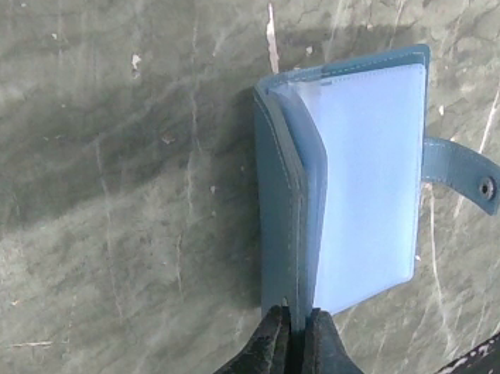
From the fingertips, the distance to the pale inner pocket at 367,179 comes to three inches.
